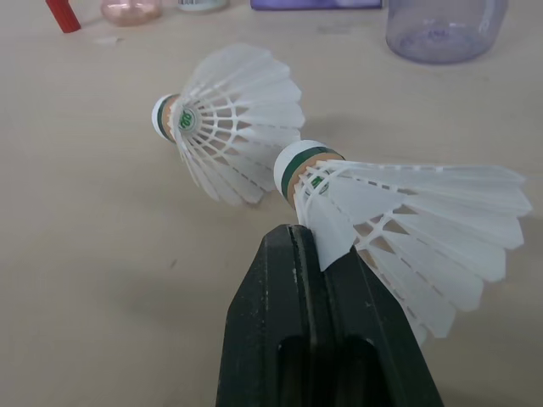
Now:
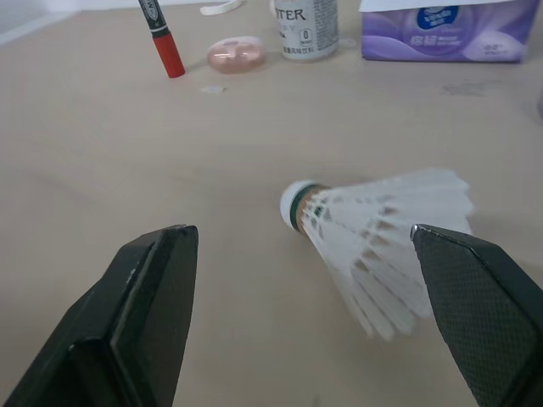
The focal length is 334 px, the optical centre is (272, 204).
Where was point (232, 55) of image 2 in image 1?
[127, 6]
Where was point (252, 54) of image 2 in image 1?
[147, 6]
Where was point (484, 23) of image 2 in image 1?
out of view
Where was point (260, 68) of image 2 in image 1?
[156, 21]
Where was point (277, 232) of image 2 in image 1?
[155, 146]
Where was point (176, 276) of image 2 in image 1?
on the gripper
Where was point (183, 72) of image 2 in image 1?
[78, 27]
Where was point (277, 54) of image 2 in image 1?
[174, 9]
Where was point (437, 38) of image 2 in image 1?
out of view
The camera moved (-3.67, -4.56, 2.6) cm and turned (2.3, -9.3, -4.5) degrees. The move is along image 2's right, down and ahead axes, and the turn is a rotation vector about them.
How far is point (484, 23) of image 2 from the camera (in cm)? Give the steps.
Same point in image 1: out of view, so can't triangulate
Depth by eye ≈ 24.5 cm
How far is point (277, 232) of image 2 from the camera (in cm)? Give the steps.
Same point in image 1: (155, 146)
Lens distortion: small
Without the rotation = (155, 146) rotated by (-2.3, 9.3, 4.5) degrees = (218, 155)
Parallax in y = 155 − 232 = -77 px
Pixels from centre = 155 − 204 = -49 px
Depth = (focal length × move down − pixels from centre × move ahead) / parallax = (334 × (-4.56) − (-49) × 2.6) / (-77) = (-1523.04 − (-127.4)) / (-77) = -1395.64 / (-77) = 18.1 cm
